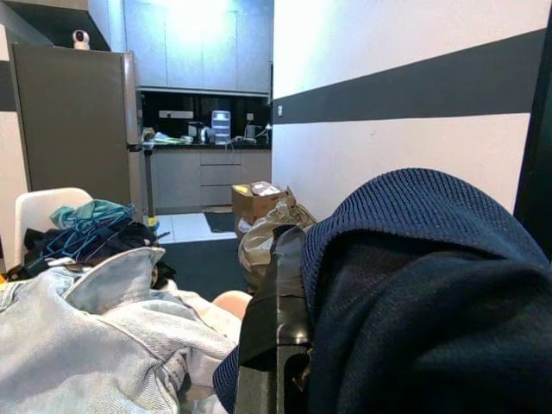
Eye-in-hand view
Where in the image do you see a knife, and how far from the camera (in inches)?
I don't see any knife in this image.
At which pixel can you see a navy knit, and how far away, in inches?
(414,294), 2.4 inches
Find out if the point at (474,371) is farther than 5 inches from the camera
No
